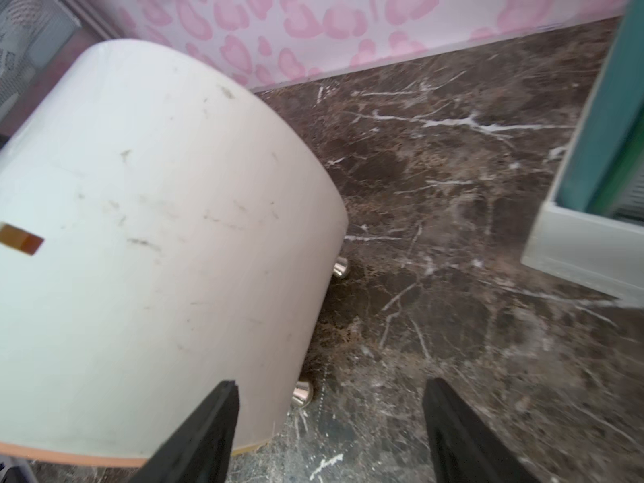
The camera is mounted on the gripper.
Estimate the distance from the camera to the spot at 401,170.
335 mm
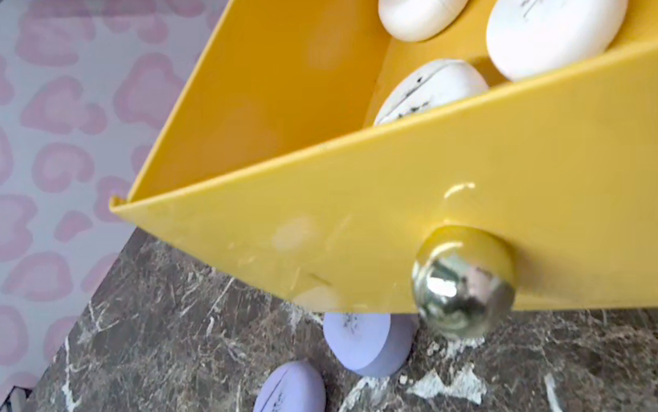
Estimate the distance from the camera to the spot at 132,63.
722 mm
